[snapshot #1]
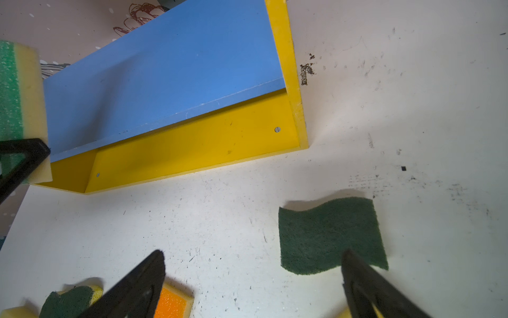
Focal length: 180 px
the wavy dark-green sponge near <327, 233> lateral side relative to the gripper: right
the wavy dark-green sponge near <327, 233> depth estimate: 8.0 in
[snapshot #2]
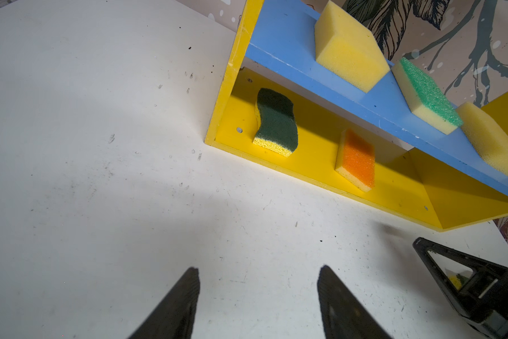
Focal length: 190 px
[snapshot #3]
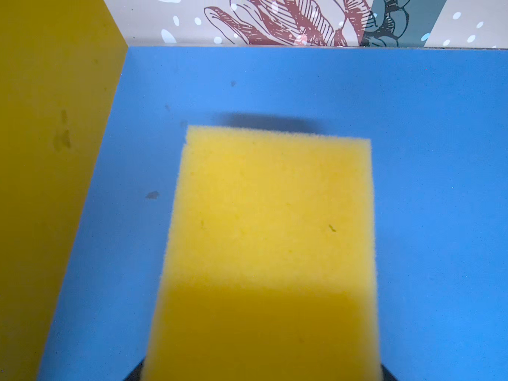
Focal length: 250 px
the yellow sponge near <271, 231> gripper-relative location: 0.2 in right, 1.9 in up, 0.3 in forward
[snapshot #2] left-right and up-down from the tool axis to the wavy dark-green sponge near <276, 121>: 1.3 in right, 0.4 in up
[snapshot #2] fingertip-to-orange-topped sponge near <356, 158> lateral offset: 7.3 in right
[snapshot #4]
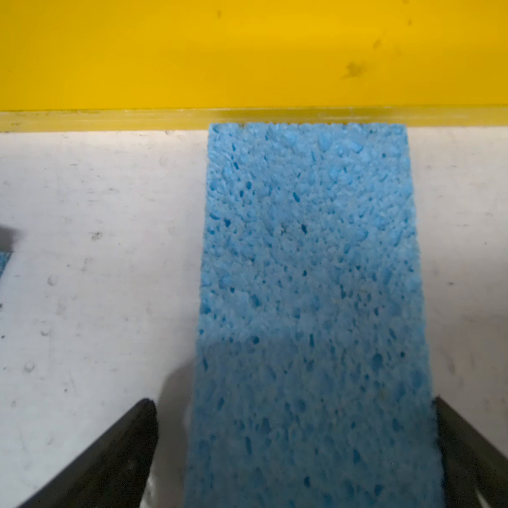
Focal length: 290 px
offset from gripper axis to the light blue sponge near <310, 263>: 0.3 in right, 1.6 in up
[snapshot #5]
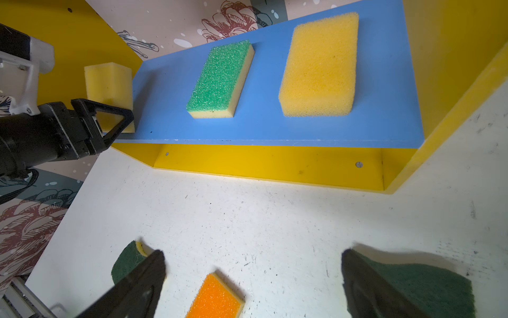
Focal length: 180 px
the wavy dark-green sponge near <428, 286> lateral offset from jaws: 7.5 in right
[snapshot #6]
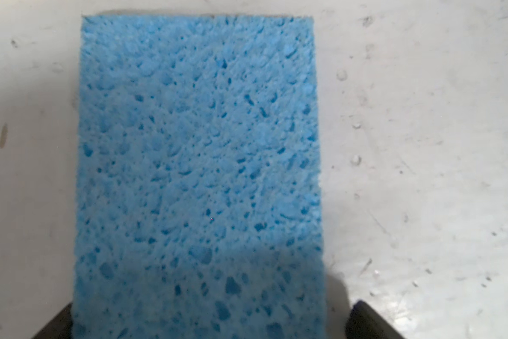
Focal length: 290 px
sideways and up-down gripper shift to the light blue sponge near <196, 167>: 0.2 in left, 1.6 in up
